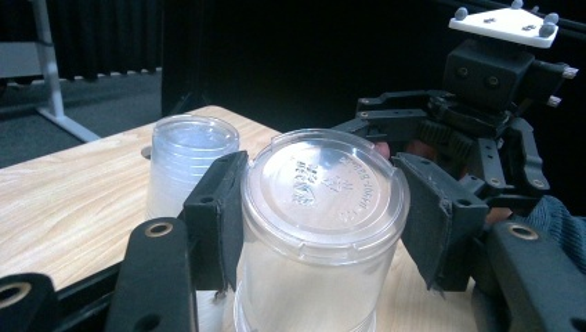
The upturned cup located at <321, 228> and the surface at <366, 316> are 40mm apart.
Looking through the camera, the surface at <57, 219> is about 324mm away.
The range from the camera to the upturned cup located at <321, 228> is 81mm.
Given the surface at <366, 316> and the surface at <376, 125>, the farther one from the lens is the surface at <376, 125>.
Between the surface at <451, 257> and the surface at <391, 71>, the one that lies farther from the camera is the surface at <391, 71>.
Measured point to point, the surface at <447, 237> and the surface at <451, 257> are 6mm apart.
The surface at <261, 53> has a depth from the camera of 1289mm.
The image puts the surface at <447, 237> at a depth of 74mm.
